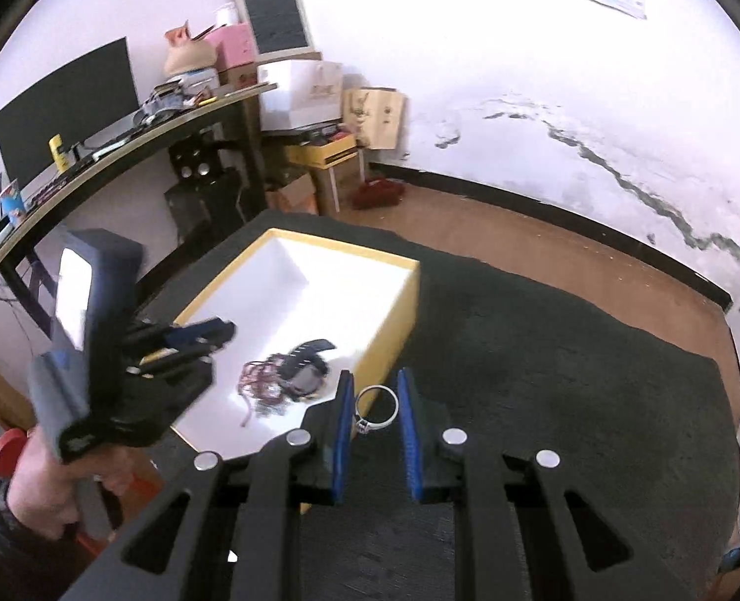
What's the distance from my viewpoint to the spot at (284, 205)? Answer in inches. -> 48.8 inches
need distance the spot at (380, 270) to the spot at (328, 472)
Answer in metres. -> 0.335 metres
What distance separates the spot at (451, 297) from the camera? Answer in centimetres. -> 46.5 centimetres
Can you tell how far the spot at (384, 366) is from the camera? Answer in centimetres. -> 35.2 centimetres
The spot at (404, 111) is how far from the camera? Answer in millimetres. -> 1422 millimetres
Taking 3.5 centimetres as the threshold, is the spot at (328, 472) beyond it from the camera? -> yes
